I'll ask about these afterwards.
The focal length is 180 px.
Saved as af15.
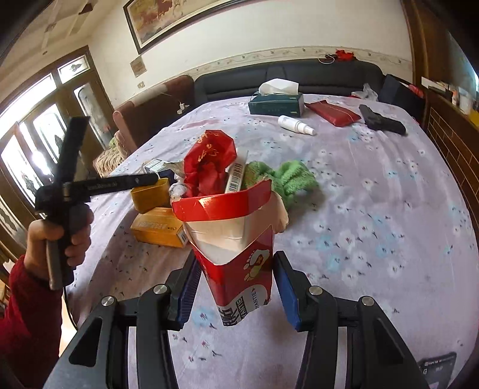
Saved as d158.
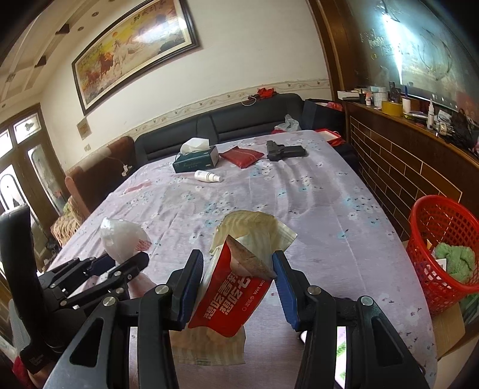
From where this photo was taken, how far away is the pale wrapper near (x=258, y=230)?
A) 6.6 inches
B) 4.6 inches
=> B) 4.6 inches
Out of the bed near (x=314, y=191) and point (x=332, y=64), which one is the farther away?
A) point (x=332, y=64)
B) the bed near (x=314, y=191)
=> A) point (x=332, y=64)
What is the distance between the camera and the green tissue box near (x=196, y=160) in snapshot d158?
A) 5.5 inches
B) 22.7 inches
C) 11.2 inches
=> B) 22.7 inches
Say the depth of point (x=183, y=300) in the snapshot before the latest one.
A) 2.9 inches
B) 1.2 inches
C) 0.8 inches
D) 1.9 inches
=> A) 2.9 inches
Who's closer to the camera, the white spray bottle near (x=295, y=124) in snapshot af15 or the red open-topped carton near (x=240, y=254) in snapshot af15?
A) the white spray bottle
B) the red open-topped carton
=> B) the red open-topped carton
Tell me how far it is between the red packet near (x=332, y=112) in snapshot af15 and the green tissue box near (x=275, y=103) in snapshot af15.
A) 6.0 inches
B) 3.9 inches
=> A) 6.0 inches
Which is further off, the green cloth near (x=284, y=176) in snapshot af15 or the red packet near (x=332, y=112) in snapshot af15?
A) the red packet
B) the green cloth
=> A) the red packet
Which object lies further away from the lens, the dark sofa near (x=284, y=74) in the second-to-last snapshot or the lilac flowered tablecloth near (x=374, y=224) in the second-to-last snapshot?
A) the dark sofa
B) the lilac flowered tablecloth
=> A) the dark sofa
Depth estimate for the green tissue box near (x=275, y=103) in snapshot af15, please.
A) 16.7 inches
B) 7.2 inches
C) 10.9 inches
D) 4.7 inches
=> A) 16.7 inches
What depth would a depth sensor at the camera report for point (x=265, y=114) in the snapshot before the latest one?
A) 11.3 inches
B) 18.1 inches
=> B) 18.1 inches
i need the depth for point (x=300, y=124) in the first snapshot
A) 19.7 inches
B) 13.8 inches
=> B) 13.8 inches
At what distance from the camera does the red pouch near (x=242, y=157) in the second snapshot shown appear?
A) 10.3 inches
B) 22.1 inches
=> B) 22.1 inches
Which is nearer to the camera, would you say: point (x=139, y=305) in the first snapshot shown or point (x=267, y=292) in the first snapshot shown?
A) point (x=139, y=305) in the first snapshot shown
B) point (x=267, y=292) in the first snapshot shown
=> A) point (x=139, y=305) in the first snapshot shown
